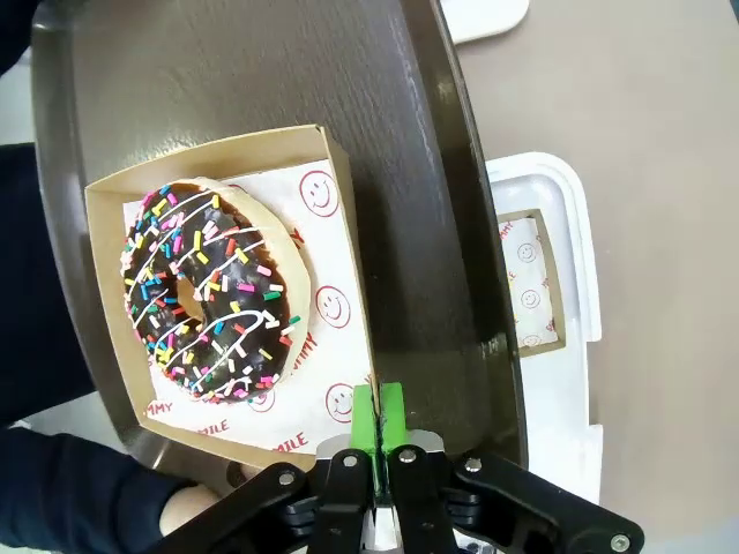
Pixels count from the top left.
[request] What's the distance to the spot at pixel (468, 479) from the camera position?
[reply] about 9.4 cm
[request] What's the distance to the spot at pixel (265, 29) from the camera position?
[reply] about 17.1 cm
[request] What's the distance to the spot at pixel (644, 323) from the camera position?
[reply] about 35.3 cm
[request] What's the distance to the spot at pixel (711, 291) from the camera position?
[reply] about 32.2 cm
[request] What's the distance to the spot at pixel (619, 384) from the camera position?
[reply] about 37.4 cm
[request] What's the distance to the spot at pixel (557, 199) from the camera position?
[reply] about 33.8 cm
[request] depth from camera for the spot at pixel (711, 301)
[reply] about 32.4 cm
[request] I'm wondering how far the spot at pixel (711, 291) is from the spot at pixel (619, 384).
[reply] about 14.0 cm
